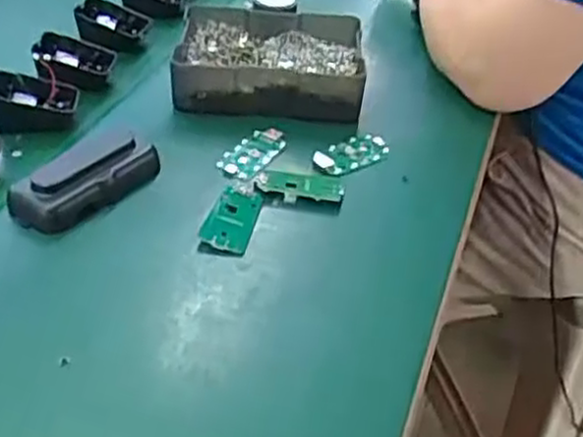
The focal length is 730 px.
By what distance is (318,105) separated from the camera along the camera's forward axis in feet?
1.99

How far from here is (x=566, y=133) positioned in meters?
0.73

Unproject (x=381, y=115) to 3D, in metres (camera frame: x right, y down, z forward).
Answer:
(0.080, -0.092, 0.648)

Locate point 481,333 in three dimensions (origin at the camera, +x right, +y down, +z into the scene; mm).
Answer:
(325, 196, 1294)

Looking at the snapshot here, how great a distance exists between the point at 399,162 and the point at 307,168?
76mm

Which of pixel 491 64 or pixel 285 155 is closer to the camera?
pixel 285 155

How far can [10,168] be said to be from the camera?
569 millimetres

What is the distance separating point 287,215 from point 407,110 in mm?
196

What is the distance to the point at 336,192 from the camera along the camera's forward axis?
53.5 cm

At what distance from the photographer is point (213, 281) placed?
46.3 cm

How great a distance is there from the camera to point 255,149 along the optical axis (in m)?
0.57

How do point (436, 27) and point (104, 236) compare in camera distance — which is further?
point (436, 27)

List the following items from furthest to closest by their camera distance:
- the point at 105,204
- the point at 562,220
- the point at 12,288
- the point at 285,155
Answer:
the point at 562,220 → the point at 285,155 → the point at 105,204 → the point at 12,288

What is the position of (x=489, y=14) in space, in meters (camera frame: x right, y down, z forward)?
(0.174, -0.180, 0.641)

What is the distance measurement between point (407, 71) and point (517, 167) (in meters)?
0.17

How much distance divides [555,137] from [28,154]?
0.51 metres

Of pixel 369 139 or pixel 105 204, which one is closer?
pixel 105 204

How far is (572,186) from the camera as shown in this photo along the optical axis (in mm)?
751

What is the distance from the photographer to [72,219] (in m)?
0.49

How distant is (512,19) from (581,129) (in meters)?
0.15

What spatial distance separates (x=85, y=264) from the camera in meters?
0.46

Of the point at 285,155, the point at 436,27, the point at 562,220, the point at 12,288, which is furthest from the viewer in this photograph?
the point at 562,220

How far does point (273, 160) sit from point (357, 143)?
0.07m
